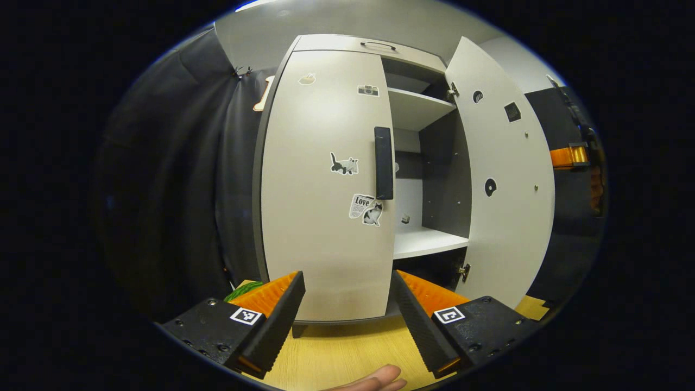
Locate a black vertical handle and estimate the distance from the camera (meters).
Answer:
(383, 162), 0.274 meters

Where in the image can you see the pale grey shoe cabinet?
(326, 46)

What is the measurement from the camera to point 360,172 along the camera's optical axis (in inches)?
11.98

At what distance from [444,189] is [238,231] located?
84.9cm

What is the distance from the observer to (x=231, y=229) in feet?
2.163

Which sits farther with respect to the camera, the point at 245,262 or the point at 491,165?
the point at 245,262

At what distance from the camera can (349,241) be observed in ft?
0.997

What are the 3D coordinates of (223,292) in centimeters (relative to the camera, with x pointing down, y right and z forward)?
(51.9, -59.5, 55.4)

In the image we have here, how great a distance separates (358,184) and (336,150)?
0.079 m

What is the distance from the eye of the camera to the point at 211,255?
21.73 inches

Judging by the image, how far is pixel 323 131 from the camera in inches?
11.56

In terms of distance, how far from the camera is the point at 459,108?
0.346 metres

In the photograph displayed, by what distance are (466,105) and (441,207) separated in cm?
37.2

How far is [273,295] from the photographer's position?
0.314 ft

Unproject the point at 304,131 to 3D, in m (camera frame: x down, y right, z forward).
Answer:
(-0.138, -0.078, 0.289)

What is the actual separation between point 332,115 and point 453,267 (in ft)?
1.817

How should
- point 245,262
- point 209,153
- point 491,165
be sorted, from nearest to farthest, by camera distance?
point 491,165
point 209,153
point 245,262

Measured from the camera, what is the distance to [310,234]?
0.294 metres

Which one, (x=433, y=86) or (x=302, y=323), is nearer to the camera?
(x=302, y=323)
